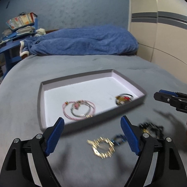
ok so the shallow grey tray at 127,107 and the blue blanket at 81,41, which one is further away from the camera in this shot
blue blanket
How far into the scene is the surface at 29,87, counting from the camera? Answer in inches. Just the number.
11.5
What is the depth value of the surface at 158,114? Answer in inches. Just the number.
8.3
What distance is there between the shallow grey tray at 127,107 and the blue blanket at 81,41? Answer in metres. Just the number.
0.863
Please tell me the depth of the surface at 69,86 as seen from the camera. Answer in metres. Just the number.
0.302
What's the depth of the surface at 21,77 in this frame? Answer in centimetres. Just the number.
35.7
